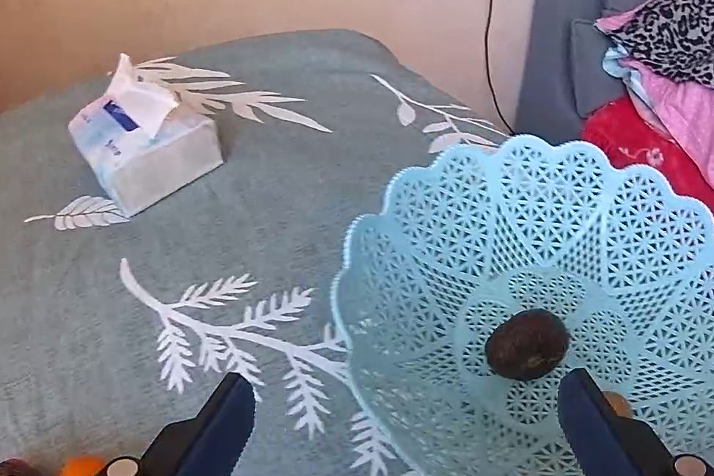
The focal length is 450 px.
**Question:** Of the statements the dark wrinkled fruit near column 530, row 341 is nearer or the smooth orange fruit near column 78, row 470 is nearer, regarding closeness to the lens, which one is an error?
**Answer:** The dark wrinkled fruit is nearer.

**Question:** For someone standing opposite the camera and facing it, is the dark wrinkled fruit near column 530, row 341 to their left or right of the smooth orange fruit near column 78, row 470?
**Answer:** Left.

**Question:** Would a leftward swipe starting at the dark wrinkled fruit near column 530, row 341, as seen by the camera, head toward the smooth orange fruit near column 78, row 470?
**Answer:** Yes.

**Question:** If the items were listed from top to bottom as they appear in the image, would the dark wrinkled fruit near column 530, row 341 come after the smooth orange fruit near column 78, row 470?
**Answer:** No.

